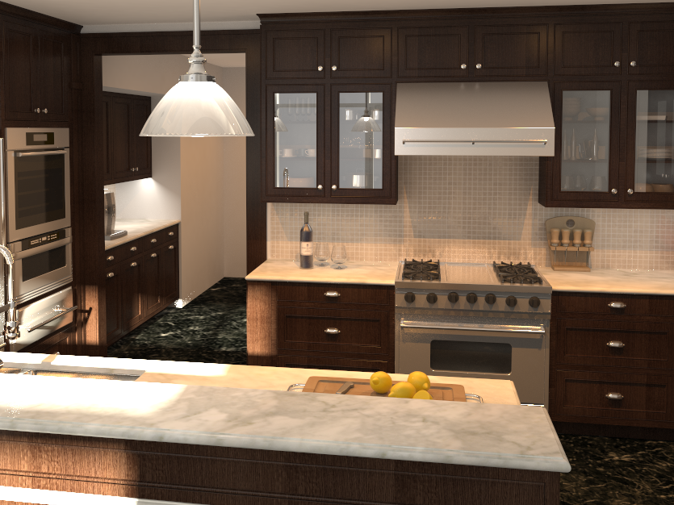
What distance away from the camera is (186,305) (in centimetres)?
748

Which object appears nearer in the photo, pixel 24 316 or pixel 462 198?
pixel 24 316

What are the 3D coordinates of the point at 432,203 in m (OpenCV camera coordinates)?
(0.65, -0.34, 4.91)

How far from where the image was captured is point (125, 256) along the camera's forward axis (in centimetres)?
599

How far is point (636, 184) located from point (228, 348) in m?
3.42

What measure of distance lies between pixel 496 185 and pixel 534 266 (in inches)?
23.3

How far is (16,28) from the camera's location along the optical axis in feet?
13.8

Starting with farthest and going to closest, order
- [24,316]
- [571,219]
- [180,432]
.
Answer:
1. [571,219]
2. [24,316]
3. [180,432]

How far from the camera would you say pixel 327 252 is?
4805 millimetres

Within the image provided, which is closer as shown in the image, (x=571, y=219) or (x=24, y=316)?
(x=24, y=316)

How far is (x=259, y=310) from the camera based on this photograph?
456cm

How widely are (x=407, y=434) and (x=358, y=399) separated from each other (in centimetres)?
24

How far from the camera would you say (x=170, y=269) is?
7.11 metres

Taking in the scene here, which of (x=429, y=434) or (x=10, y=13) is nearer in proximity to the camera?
(x=429, y=434)

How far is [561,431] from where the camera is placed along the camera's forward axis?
4.50 metres

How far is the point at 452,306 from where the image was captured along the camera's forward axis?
435cm

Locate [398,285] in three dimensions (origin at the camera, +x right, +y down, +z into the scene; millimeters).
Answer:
(366, 191, 4347)

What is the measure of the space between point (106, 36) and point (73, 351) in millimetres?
2305

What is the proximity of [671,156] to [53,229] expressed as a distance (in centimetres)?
402

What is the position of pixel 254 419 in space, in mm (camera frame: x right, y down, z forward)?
(-210, 419, 1861)

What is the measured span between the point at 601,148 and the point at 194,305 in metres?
4.53

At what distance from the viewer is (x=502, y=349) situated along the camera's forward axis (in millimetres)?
4410

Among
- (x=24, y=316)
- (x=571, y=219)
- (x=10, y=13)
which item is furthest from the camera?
(x=571, y=219)
